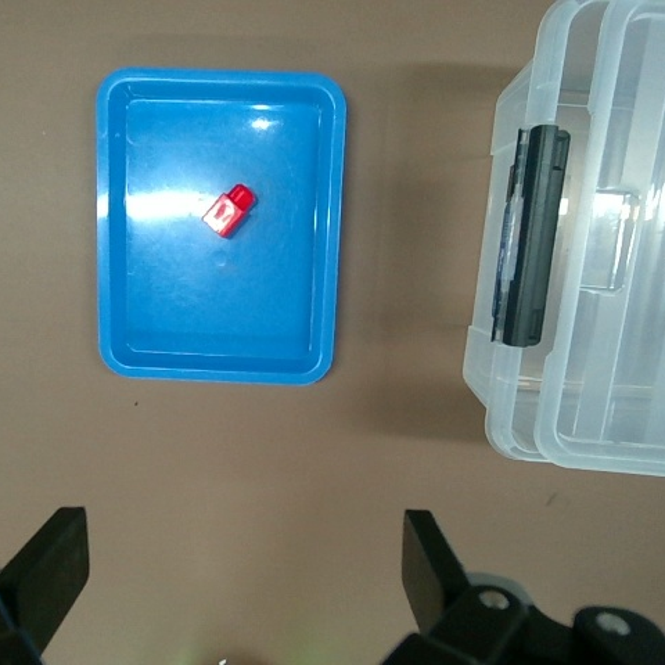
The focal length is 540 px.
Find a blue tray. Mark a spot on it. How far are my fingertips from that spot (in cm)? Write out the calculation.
Where the fingertips would meet: at (244, 541), depth ≈ 16.4 cm
Blue tray: at (111, 223), depth ≈ 59.1 cm
Forward = object depth - fingertip depth = 59.1 - 16.4 = 42.7 cm
Right of the fingertips ≈ -17.4 cm
Down from the fingertips ≈ -18.9 cm
Straight-line distance = √(forward² + right² + down²) = √(42.7² + (-17.4)² + (-18.9)²) = 49.8 cm
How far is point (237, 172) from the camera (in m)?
0.596
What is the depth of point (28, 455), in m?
0.655
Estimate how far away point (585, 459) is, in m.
0.466
